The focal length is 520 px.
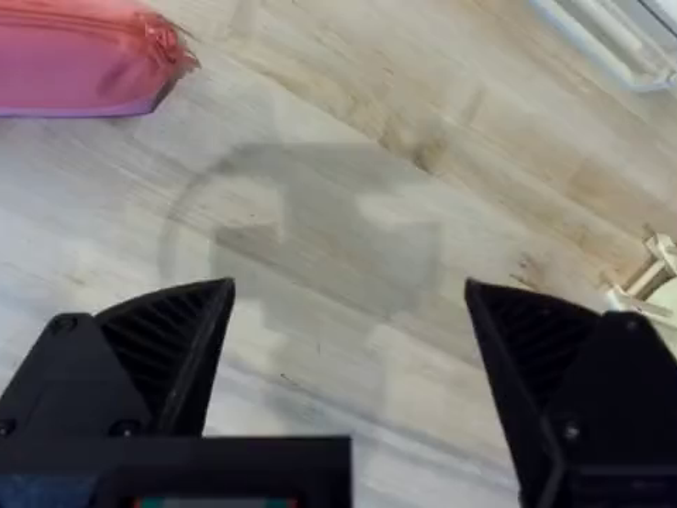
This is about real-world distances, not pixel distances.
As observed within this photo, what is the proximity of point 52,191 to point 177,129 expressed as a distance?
4.08 inches

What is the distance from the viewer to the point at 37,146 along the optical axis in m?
0.384

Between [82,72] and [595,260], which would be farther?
[595,260]

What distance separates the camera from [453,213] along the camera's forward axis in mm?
459

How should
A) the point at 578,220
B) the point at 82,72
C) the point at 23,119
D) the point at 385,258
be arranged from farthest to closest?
the point at 578,220
the point at 385,258
the point at 23,119
the point at 82,72

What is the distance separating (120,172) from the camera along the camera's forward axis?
39.8 cm

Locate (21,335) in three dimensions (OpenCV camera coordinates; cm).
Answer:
(-24.6, 6.3, 40.4)

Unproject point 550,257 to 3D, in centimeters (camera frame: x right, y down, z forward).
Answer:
(20.1, 0.3, 48.6)

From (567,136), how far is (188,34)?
0.339m

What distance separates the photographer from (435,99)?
17.26 inches

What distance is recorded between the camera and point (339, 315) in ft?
1.487

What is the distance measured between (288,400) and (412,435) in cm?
12.5

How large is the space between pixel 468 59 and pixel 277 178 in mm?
193

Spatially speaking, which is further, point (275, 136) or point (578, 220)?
point (578, 220)

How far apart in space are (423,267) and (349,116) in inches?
5.81

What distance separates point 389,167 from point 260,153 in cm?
11.0

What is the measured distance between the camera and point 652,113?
0.483 m

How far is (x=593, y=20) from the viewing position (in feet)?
1.444

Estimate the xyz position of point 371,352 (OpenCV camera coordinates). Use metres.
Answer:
(0.030, 0.088, 0.465)

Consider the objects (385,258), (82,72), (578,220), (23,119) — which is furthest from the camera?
(578,220)

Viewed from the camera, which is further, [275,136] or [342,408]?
[342,408]

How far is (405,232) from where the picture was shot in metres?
0.453

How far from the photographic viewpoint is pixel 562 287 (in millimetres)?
494
